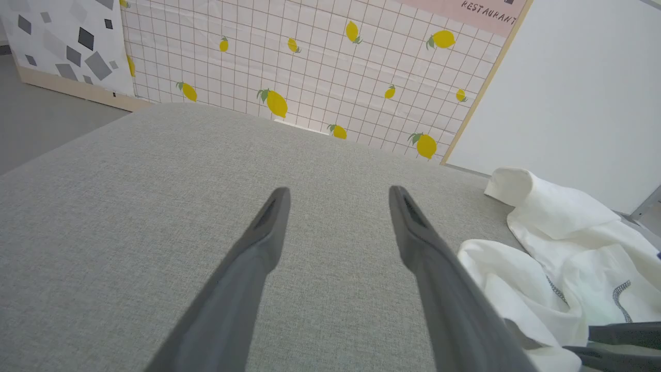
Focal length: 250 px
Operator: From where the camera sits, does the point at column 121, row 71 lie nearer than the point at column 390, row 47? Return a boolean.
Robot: false
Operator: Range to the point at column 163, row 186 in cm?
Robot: 27.3 centimeters
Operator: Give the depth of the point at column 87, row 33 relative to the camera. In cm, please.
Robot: 87.9 centimeters
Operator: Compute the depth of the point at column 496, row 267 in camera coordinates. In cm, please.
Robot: 27.2 centimeters
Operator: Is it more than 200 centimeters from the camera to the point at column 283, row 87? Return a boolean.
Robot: false
